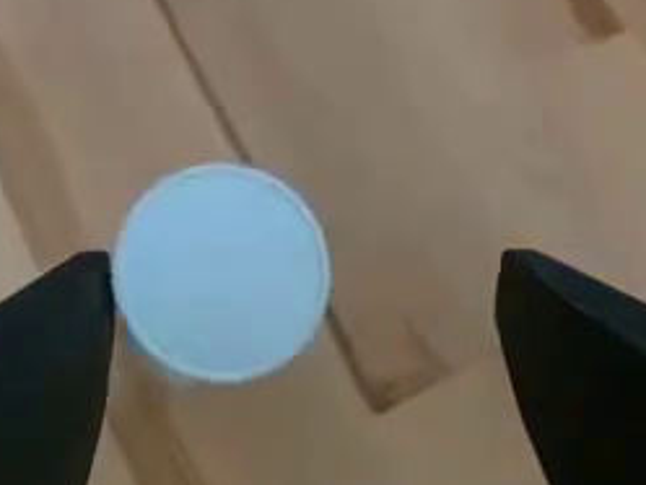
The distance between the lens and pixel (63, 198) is 15.9 cm.
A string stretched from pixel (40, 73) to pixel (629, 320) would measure 12.2 cm.
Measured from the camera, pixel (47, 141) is 16.1 cm away.
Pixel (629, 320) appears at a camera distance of 8.9 cm.
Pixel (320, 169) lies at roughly 16.8 cm from the camera.
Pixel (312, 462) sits 15.8 cm from the camera.
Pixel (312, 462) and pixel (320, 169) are 5.5 cm apart.
